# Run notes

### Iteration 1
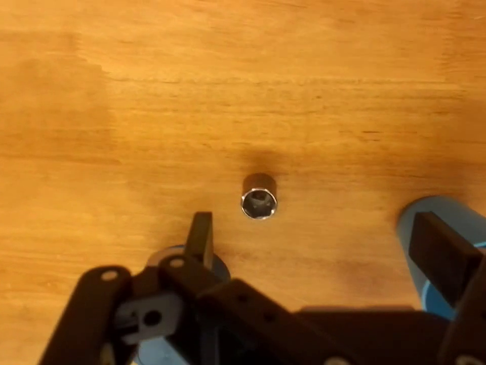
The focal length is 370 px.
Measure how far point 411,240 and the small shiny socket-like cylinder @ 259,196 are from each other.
Approx. 12.6 centimeters.

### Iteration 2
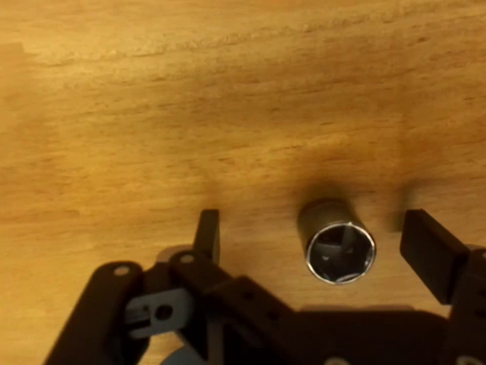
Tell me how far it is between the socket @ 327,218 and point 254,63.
Approx. 6.8 centimeters.

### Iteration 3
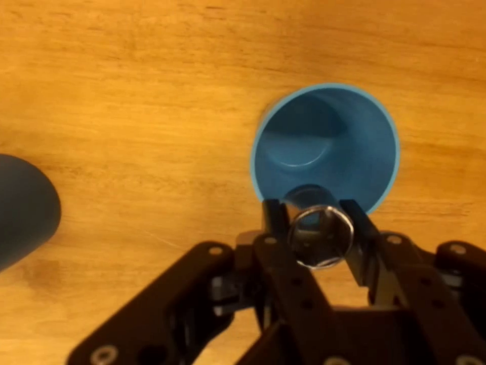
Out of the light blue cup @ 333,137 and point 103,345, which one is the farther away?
The light blue cup @ 333,137.
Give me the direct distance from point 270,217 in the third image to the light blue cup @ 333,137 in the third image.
Approx. 13.4 centimeters.
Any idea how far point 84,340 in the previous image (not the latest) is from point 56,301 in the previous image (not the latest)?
Approx. 12.3 centimeters.
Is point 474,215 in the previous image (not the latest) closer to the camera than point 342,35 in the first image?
Yes.
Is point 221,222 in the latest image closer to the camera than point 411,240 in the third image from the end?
No.
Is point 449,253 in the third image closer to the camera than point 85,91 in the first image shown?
Yes.
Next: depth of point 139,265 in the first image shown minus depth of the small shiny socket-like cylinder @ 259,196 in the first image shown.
Approx. 7.0 centimeters.
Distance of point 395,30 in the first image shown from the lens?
Approx. 24.6 centimeters.
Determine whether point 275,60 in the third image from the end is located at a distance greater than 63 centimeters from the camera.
No.
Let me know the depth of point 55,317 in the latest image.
Approx. 31.2 centimeters.
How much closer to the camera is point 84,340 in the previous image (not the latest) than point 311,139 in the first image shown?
19.7 centimeters.
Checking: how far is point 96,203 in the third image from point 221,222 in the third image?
Approx. 9.5 centimeters.
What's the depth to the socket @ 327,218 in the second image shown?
Approx. 14.6 centimeters.
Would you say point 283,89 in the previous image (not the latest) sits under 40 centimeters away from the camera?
Yes.
